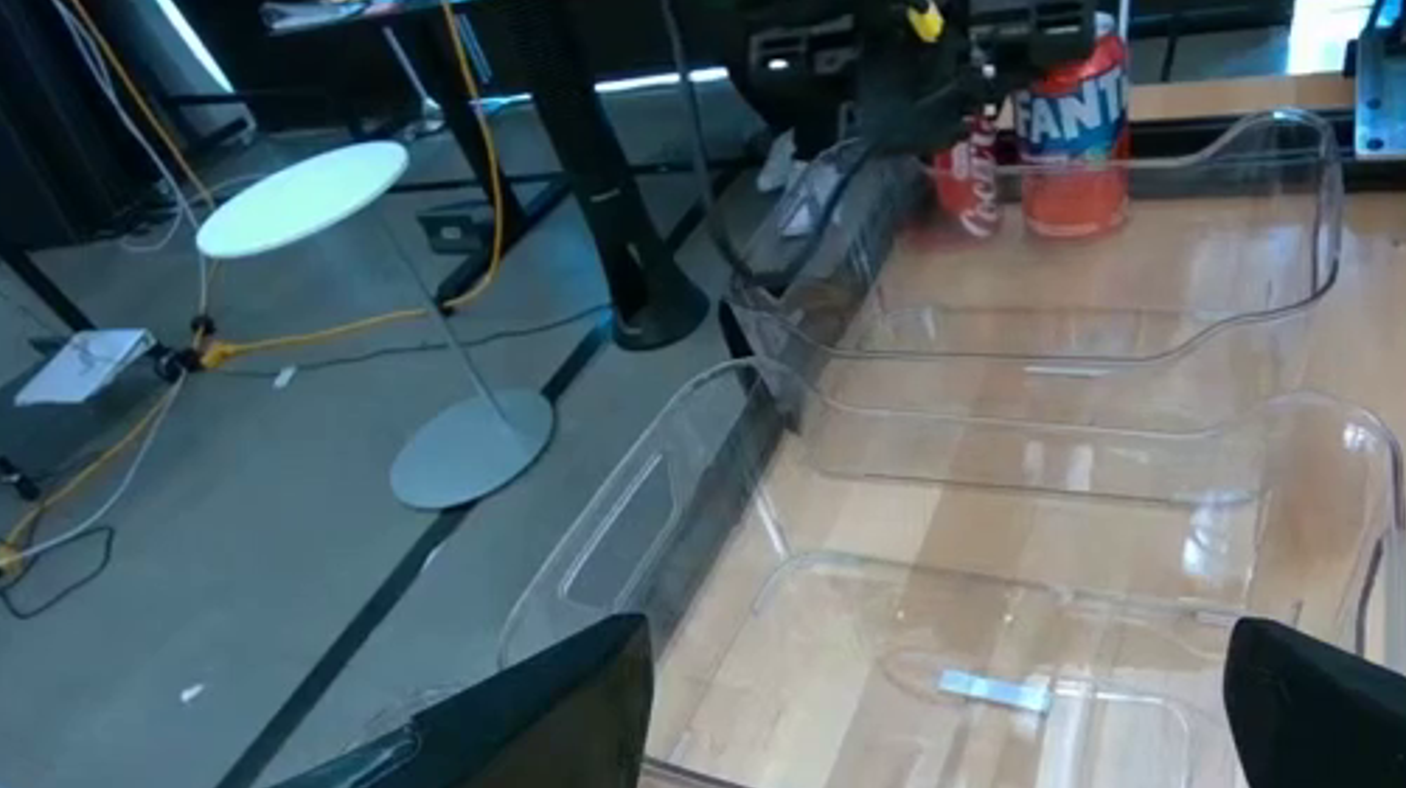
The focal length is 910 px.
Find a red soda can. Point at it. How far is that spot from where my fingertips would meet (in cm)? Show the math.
Where the fingertips would meet: pixel (912, 663), depth ≈ 11.0 cm
Red soda can: pixel (1073, 130), depth ≈ 52.1 cm
Forward = object depth - fingertip depth = 52.1 - 11.0 = 41.1 cm
Right of the fingertips ≈ 13.1 cm
Down from the fingertips ≈ -23.5 cm
Straight-line distance = √(forward² + right² + down²) = √(41.1² + 13.1² + (-23.5)²) = 49.1 cm
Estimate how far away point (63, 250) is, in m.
3.87
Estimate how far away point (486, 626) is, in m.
1.69
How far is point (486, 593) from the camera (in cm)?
175.1
